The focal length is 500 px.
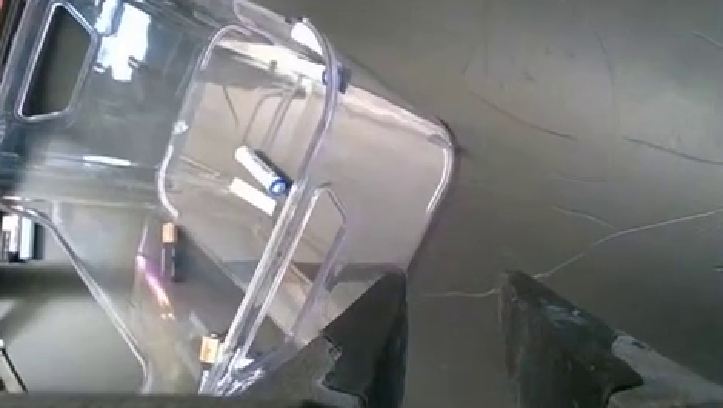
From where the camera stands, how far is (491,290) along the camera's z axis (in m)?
0.223

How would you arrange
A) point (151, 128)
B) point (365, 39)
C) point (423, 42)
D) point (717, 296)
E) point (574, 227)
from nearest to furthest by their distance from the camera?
point (717, 296) → point (574, 227) → point (423, 42) → point (365, 39) → point (151, 128)

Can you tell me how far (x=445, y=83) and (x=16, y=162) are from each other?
0.264 metres

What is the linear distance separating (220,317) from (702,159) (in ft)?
0.933

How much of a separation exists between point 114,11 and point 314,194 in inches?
10.30

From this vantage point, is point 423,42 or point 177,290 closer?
point 423,42

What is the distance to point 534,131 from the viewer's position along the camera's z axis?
0.718 feet

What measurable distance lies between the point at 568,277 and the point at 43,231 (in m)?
0.506

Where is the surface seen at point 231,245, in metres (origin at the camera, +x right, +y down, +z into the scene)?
(-0.084, 0.027, 0.335)

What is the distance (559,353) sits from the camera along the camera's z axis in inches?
2.68

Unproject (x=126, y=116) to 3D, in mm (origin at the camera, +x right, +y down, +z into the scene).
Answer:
(-163, -61, 364)

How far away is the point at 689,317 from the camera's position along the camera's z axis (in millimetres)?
174

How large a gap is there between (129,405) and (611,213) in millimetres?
197

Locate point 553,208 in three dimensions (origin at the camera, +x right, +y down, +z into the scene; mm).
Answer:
(83, 2, 210)

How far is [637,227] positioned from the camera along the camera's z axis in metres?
0.188

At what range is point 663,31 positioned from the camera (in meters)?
0.191

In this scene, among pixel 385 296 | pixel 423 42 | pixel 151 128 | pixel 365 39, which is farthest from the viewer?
pixel 151 128

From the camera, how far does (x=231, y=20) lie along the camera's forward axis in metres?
0.359

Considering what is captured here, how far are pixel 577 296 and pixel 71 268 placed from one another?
442mm

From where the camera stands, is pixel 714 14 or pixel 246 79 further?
pixel 246 79

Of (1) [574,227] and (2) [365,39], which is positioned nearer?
(1) [574,227]

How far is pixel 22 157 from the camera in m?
0.323

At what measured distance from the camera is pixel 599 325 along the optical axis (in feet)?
0.247
